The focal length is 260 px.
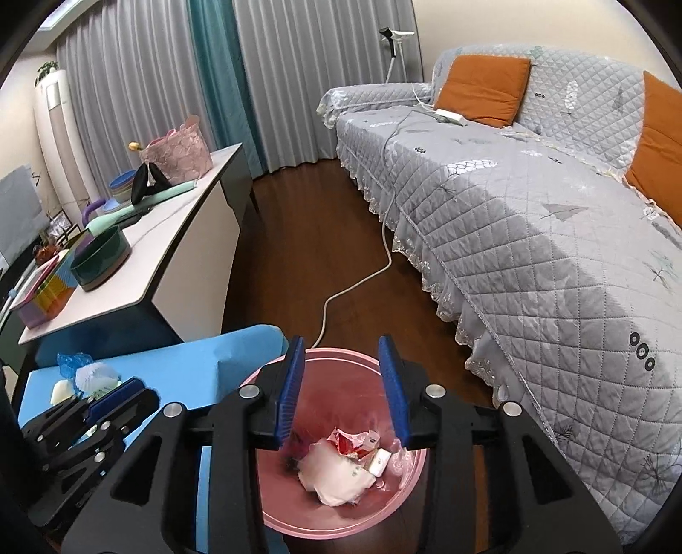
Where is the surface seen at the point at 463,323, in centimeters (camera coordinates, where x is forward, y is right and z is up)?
(51.6, 26.4, -9.4)

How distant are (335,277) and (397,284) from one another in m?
0.214

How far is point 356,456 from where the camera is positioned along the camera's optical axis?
1.316ft

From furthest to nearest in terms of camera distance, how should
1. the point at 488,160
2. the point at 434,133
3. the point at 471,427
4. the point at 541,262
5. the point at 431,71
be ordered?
the point at 431,71, the point at 434,133, the point at 488,160, the point at 541,262, the point at 471,427

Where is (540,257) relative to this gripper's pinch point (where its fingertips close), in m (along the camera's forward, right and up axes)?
(0.134, 0.255, 0.065)

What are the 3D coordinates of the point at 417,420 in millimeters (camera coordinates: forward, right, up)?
(69, 23, -43)

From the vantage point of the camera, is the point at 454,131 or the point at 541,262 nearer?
the point at 541,262

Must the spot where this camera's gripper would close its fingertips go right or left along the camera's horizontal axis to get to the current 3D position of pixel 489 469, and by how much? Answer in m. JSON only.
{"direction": "right", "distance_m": 0.045}

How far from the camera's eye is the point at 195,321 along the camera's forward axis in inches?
16.70

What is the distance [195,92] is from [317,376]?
2136 mm

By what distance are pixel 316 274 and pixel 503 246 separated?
673 mm

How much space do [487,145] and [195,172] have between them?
861mm

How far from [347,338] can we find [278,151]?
1750 mm

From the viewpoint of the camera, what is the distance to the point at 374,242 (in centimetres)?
101.1

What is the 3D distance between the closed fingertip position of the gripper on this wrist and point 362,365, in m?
0.219

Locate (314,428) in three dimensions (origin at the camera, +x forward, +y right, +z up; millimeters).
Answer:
(432, -50, -279)

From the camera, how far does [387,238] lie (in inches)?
40.10

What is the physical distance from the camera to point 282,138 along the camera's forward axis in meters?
1.808

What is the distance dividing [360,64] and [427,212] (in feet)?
5.857

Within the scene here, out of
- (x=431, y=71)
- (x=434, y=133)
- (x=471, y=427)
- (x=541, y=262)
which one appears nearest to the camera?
(x=471, y=427)

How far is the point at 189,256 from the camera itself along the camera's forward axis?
0.450 meters

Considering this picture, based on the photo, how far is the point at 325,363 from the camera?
1.151ft

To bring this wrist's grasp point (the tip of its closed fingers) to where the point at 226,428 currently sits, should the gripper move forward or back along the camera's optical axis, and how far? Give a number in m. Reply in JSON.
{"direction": "back", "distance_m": 0.068}

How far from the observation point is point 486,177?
0.380m

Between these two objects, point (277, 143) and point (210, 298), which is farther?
point (277, 143)

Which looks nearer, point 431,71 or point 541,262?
point 541,262

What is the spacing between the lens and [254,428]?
66 mm
